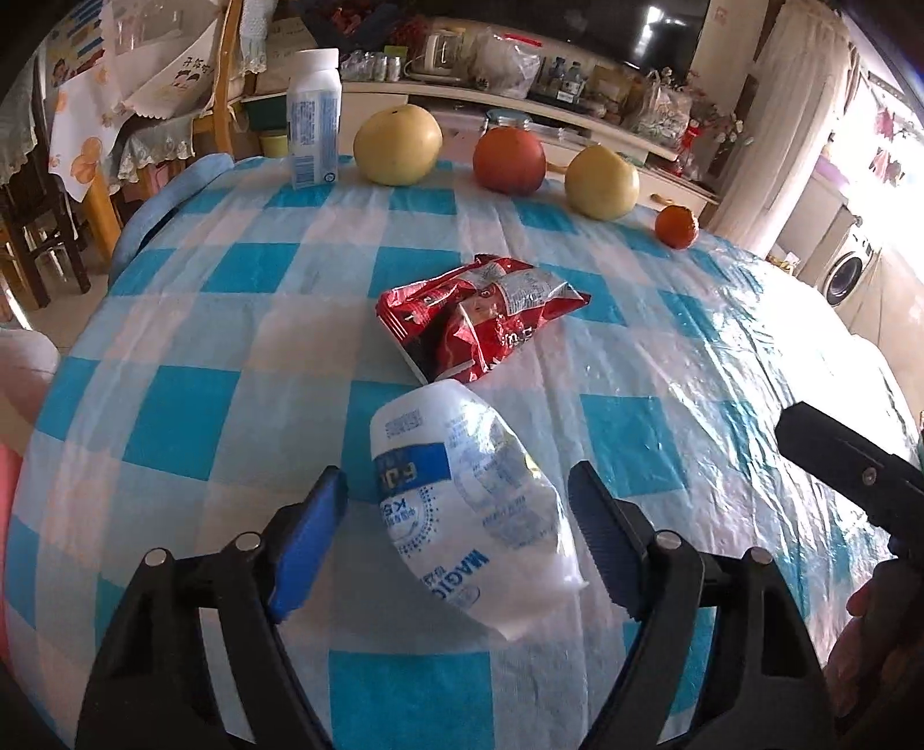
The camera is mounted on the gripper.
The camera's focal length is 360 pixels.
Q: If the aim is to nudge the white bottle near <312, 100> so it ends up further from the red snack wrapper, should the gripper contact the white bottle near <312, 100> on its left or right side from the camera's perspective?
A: right
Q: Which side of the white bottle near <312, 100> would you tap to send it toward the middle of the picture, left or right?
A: left
